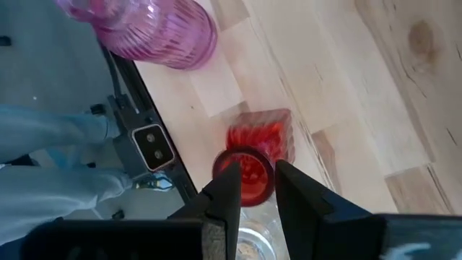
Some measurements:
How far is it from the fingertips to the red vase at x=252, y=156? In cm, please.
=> Close to 2.3 centimeters.
